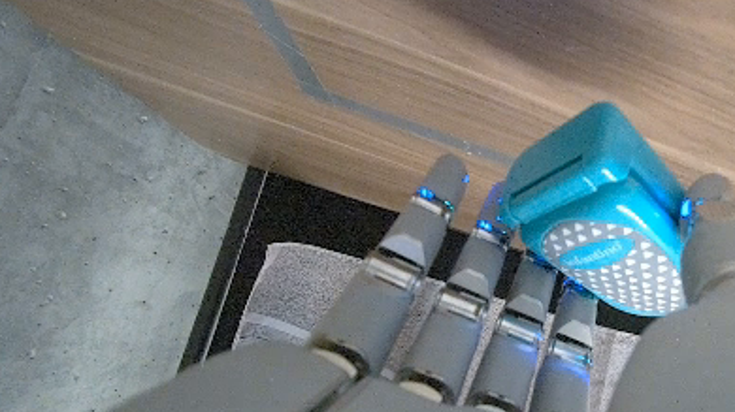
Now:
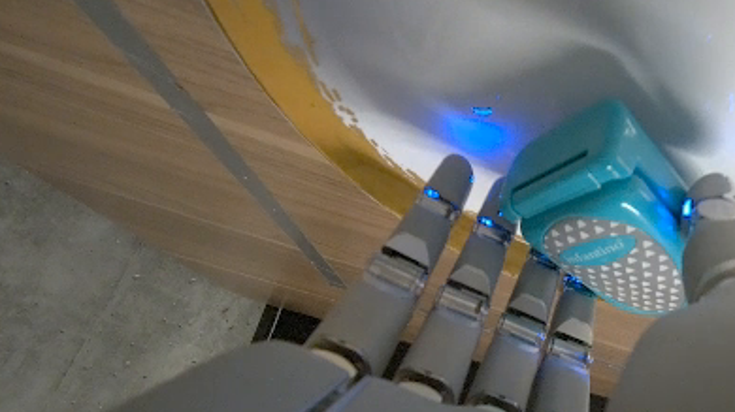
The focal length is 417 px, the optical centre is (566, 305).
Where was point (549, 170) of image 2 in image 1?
moved
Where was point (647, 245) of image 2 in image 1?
moved
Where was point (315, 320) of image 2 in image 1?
[308, 188]
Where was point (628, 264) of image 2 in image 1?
moved
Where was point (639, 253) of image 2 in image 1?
moved
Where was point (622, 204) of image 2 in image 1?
moved
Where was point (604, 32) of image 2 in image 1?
out of view
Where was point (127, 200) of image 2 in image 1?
out of view
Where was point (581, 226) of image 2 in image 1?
moved
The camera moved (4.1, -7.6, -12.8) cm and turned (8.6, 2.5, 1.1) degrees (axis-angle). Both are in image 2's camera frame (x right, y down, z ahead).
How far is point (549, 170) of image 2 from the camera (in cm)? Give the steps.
Match in image 1: it moved, so can't triangulate
Estimated depth ≈ 12.4 cm
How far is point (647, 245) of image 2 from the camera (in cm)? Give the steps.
Match in image 1: it moved, so can't triangulate
Estimated depth ≈ 12.2 cm
